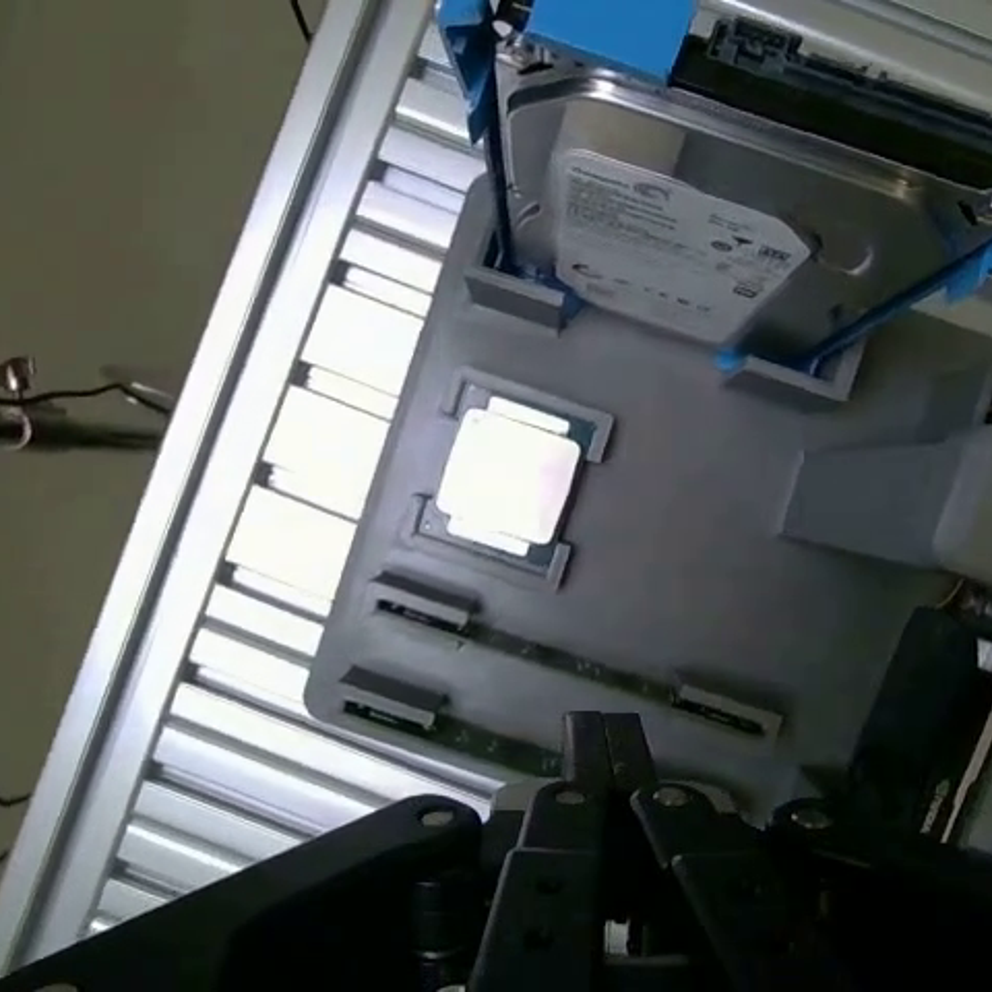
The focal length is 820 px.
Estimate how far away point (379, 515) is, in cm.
29.2
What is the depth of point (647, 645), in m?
0.290
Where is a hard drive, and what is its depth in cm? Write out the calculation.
Pixel: (742, 205)
Edges: (501, 107), (958, 259)
Size in the image = sqrt((958 - 501)**2 + (259 - 107)**2) = 482 px
True size ~ 9.8 cm
Distance from the camera = focal length * true size / size in the image = 820 * 9.8 / 482 = 16.7 cm
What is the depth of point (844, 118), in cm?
14.1
